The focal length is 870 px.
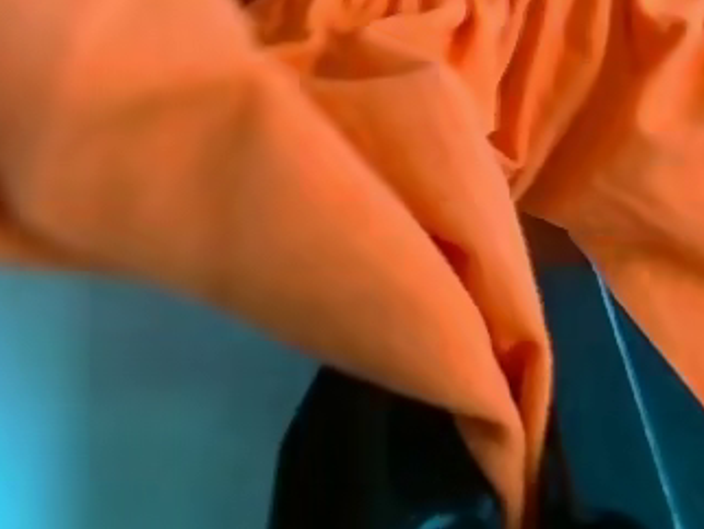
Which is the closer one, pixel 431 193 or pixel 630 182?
pixel 431 193

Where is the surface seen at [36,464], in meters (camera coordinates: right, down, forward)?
(-0.029, 0.018, 0.085)

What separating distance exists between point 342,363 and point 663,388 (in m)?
0.024

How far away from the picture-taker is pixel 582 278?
7.0cm

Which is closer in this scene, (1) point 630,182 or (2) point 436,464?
(2) point 436,464

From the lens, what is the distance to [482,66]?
0.087 m

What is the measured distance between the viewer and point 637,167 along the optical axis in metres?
0.094

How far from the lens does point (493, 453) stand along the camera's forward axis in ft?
0.203

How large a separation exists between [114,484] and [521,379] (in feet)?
0.142

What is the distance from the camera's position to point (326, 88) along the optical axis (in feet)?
0.227

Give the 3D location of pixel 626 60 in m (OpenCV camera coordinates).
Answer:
(0.032, -0.024, 0.097)

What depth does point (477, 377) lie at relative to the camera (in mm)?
61

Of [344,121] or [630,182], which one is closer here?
[344,121]

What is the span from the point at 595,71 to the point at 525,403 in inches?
1.93

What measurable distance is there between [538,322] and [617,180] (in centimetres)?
3.5

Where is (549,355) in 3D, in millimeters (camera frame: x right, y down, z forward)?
(15, 7, 65)

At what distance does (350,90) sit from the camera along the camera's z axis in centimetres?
6.9

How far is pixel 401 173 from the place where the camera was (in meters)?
0.066

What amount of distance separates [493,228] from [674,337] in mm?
41

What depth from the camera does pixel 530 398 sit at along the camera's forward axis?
0.206 feet

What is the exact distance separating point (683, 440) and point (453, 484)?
0.017 metres
